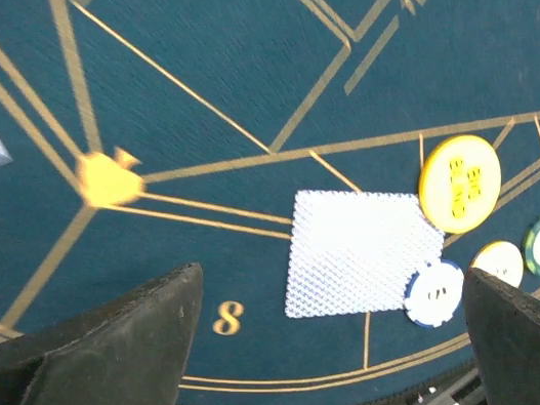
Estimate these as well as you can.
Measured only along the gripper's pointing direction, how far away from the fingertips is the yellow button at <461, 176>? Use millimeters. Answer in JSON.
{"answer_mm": 86}

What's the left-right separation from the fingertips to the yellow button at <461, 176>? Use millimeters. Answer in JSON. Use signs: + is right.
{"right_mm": 68}

